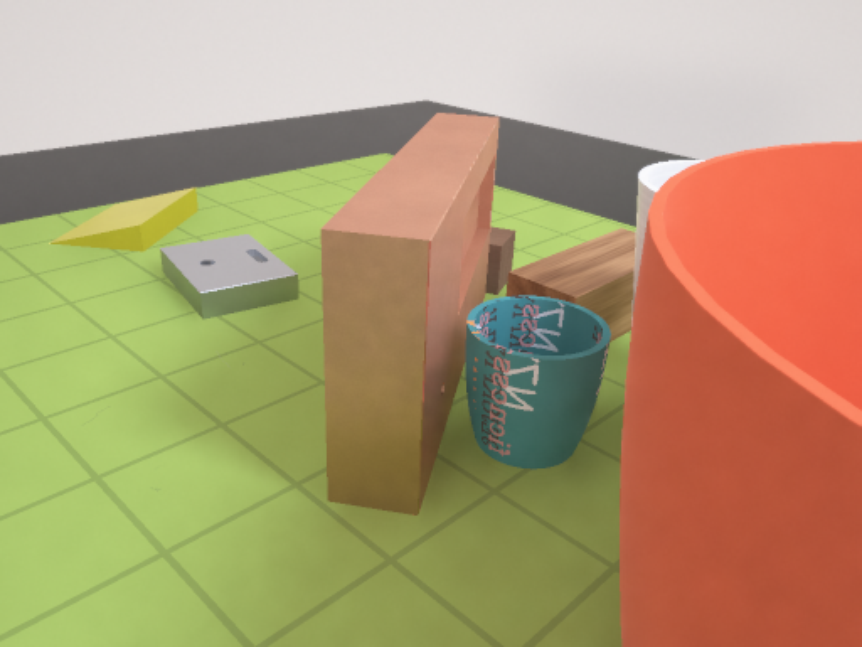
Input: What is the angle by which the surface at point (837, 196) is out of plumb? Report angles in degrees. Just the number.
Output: 1
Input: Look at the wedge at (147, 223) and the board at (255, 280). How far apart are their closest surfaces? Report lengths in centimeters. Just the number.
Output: 3.9
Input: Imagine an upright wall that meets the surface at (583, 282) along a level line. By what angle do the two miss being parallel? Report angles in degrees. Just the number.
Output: 89
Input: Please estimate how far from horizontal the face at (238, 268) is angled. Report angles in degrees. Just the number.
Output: 0
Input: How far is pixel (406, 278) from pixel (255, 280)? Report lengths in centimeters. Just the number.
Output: 20.1
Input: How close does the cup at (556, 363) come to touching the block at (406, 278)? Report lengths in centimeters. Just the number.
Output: 0.6
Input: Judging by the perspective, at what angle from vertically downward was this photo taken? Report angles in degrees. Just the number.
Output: 64
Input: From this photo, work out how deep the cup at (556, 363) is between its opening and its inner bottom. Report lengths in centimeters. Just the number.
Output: 4.8
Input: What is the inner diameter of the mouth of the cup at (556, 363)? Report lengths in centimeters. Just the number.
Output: 4.9
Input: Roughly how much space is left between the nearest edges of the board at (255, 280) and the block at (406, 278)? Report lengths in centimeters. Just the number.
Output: 6.9
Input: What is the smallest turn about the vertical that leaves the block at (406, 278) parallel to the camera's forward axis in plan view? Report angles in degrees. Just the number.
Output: 9
